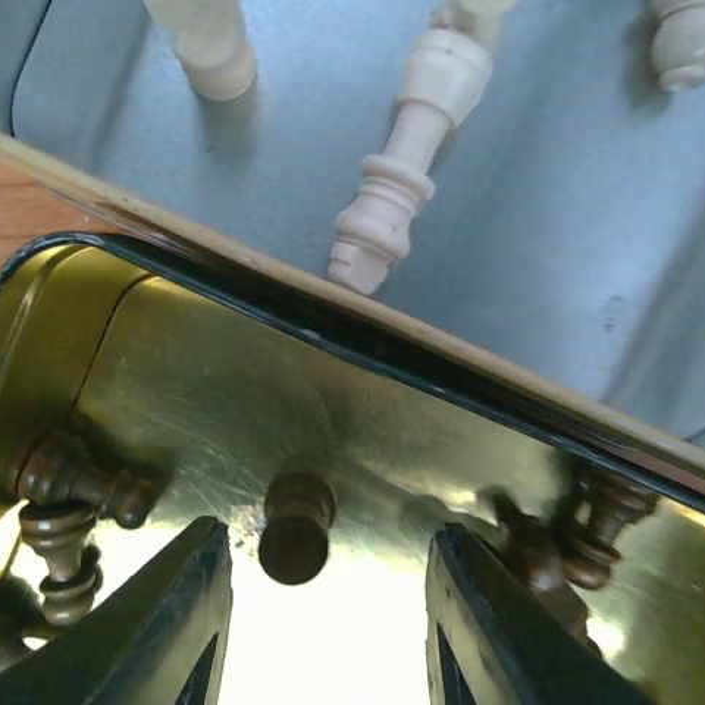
the gold tin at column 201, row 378 forward separation from fingertips along the tool axis = 4.6 cm
gripper centering move for the gold tin = Left by 3.1 cm, up by 0.5 cm
